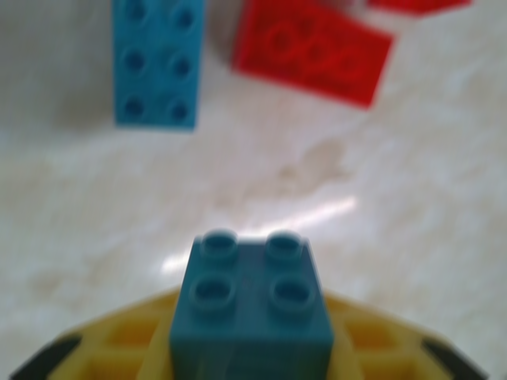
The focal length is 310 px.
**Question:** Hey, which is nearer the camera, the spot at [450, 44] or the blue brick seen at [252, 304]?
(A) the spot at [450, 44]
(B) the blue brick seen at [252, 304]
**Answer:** B

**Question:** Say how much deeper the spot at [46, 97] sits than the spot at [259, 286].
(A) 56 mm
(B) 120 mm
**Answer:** A

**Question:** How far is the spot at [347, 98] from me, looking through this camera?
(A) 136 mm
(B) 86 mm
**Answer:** A

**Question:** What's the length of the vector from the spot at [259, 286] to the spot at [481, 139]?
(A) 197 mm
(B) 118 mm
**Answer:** A

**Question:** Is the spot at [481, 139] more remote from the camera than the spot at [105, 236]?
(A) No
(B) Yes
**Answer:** B

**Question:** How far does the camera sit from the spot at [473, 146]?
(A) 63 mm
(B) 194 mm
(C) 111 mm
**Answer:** B

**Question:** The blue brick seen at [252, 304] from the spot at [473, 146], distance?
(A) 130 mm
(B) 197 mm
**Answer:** B

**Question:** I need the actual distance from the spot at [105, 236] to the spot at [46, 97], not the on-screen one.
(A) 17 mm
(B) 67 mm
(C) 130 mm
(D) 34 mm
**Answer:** B

